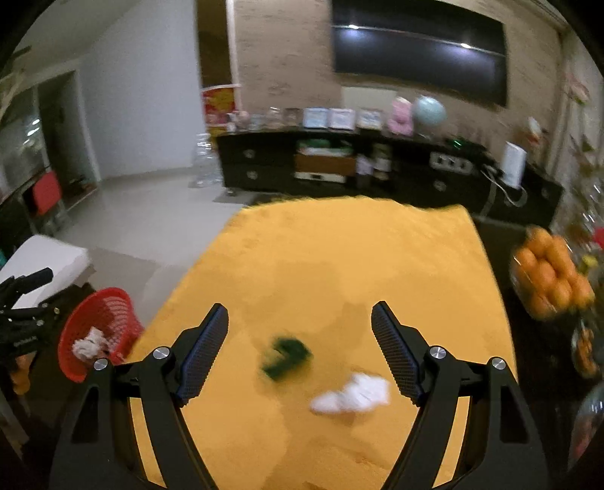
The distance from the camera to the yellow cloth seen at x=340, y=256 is 0.41 metres.
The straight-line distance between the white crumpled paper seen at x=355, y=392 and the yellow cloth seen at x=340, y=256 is 0.25 metres.
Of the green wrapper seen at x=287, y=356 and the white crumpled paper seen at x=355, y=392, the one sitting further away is the green wrapper.
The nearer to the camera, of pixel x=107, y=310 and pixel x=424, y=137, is pixel x=107, y=310.
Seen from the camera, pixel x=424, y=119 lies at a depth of 1.02 metres.
